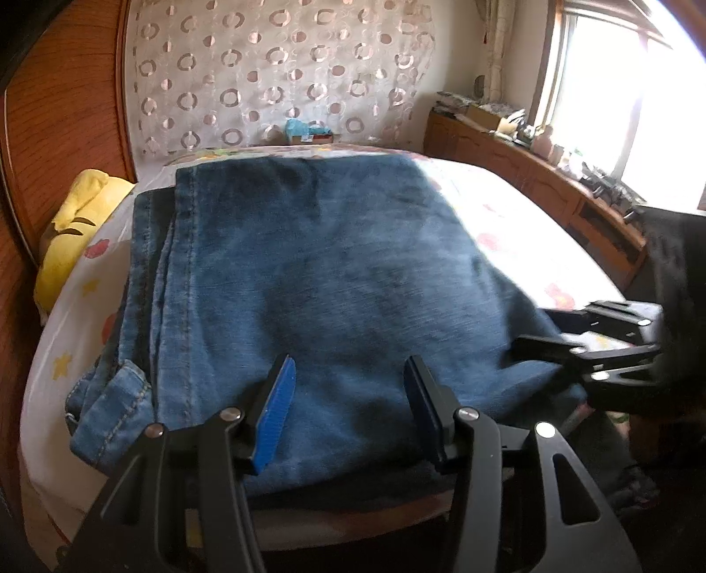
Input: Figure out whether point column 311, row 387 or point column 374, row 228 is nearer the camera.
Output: point column 311, row 387
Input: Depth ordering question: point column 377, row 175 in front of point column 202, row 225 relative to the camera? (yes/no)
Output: no
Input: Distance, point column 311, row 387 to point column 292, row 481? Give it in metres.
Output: approximately 0.044 metres
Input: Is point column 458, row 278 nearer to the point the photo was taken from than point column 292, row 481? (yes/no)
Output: no
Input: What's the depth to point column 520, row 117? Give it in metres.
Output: approximately 1.331 metres
